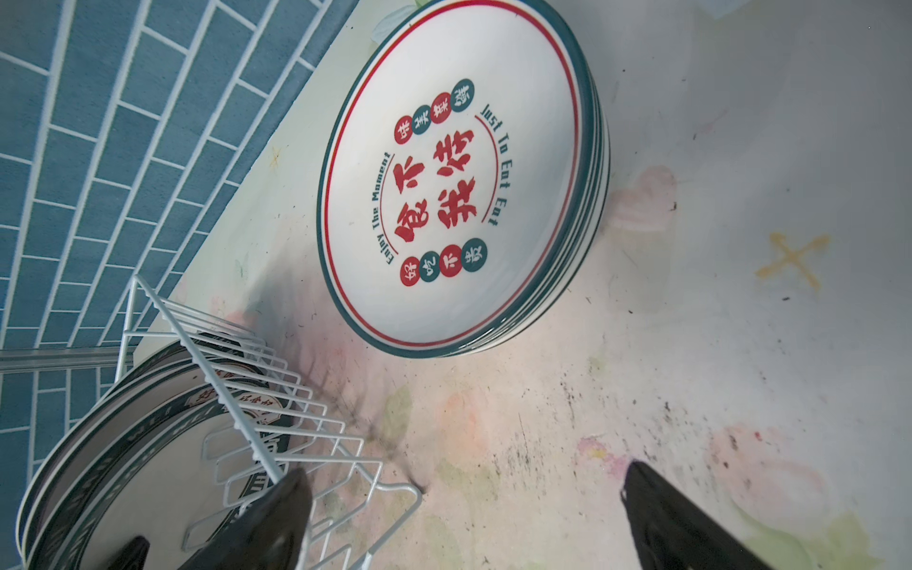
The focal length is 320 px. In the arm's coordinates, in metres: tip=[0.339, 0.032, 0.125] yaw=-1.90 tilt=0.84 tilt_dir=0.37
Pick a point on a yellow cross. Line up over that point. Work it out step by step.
Yellow cross: pixel (793, 256)
Spot straight below the gripper: (573, 415)
Gap right in the image ≈ 0.099 m
Gap up in the image ≈ 0.074 m
Image right, in the arm's axes = (cos(yaw), sin(yaw)) = (cos(-1.90), sin(-1.90)) = (-0.323, -0.946)
Image up, in the arm's axes = (-sin(yaw), cos(yaw)) = (0.946, -0.323)
Move = gap right × image right + gap up × image up = 0.099 × (-0.323, -0.946) + 0.074 × (0.946, -0.323) = (0.038, -0.118) m
Goal = tip + move = (0.339, 0.032) + (0.038, -0.118) = (0.377, -0.086) m
Distance to move = √(0.038² + (-0.118)²) = 0.124 m
Lined up before moving (within 0.02 m)? 0.124 ≥ 0.02, so no
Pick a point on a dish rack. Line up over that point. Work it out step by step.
Dish rack: pixel (349, 478)
Spot straight below the gripper: (573, 415)
Gap right in the image ≈ -0.197 m
Gap up in the image ≈ -0.070 m
Image right, in the arm's axes = (cos(yaw), sin(yaw)) = (cos(-1.90), sin(-1.90)) = (-0.323, -0.946)
Image up, in the arm's axes = (-sin(yaw), cos(yaw)) = (0.946, -0.323)
Move = gap right × image right + gap up × image up = -0.197 × (-0.323, -0.946) + (-0.070) × (0.946, -0.323) = (-0.003, 0.209) m
Goal = tip + move = (0.339, 0.032) + (-0.003, 0.209) = (0.336, 0.241) m
Distance to move = √((-0.003)² + 0.209²) = 0.209 m
Lined up before moving (within 0.02 m)? 0.209 ≥ 0.02, so no
